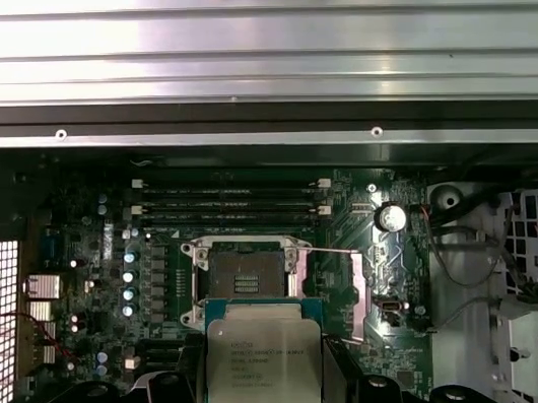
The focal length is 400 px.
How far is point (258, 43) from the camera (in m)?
0.356
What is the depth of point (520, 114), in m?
0.165
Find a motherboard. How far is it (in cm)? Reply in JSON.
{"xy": [141, 243], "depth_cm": 32.1}
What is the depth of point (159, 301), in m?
0.310
